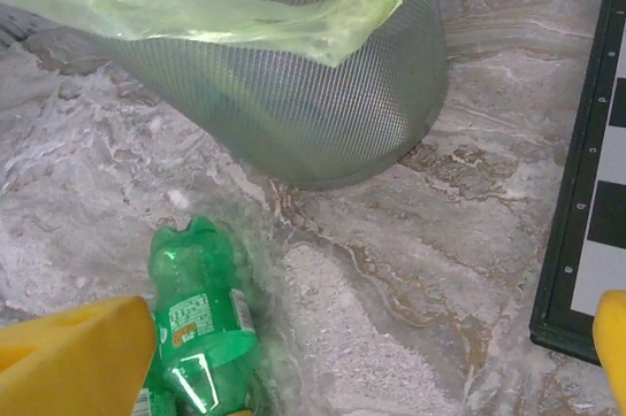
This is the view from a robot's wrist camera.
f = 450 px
### Which side edge of the frame is the green bottle at pixel (208, 341) closest to: left or right?
left

### Of two statements, 'the green bottle at pixel (208, 341) is left of the centre' and 'the green bottle at pixel (208, 341) is right of the centre', which is true, the first or the second?
the first

